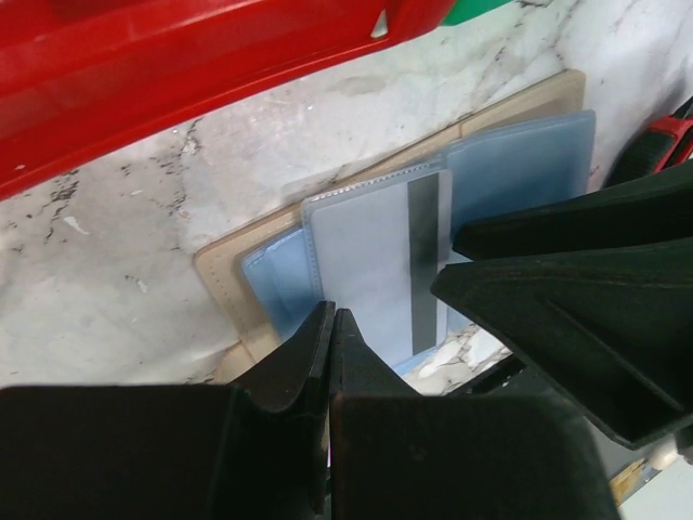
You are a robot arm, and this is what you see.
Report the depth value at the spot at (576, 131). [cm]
It's 15.6 cm away.
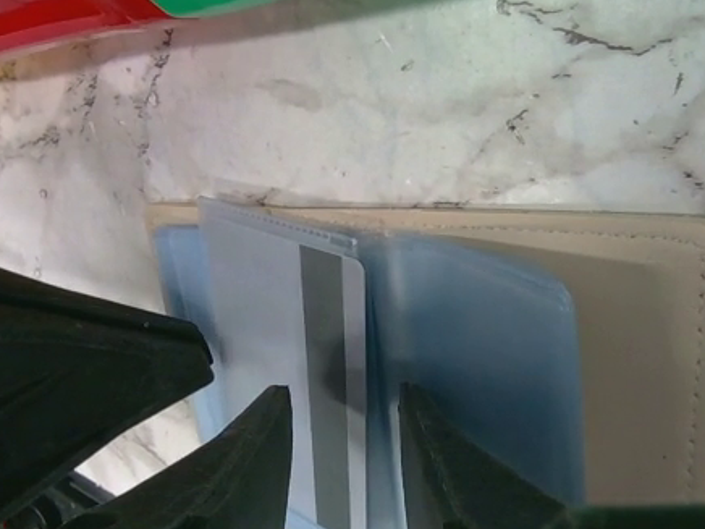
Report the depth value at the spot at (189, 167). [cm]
It's 17.9 cm away.
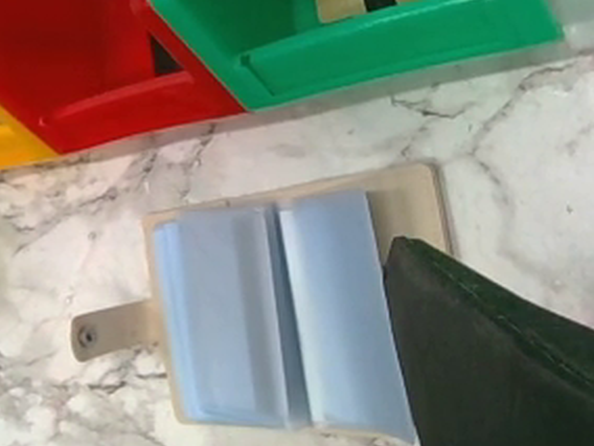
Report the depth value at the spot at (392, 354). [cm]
It's 32.6 cm away.
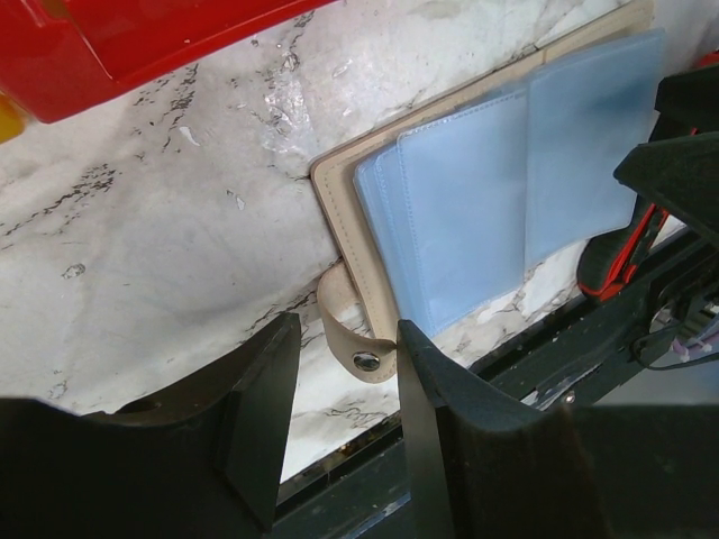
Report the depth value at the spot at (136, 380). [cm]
It's 15.3 cm away.
